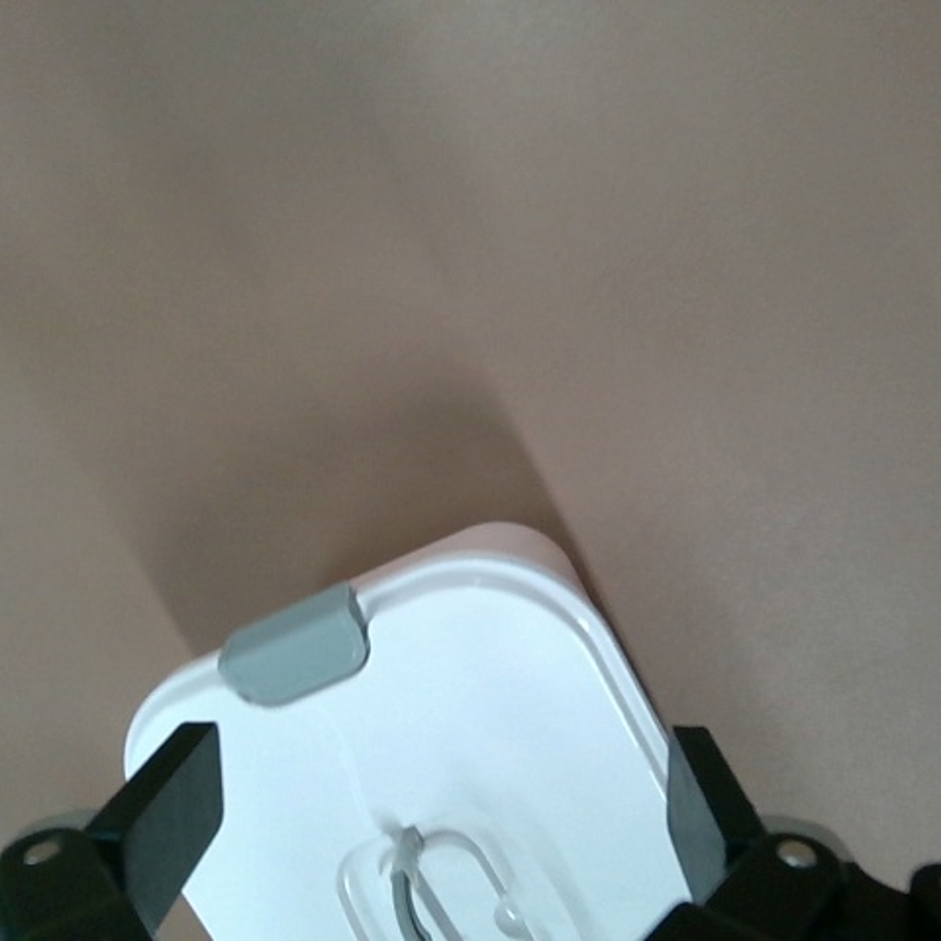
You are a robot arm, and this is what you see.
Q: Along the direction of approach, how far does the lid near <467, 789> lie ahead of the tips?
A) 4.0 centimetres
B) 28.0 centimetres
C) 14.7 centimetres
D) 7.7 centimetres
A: C)
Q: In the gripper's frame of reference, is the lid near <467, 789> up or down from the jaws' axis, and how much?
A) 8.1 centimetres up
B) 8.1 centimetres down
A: B)
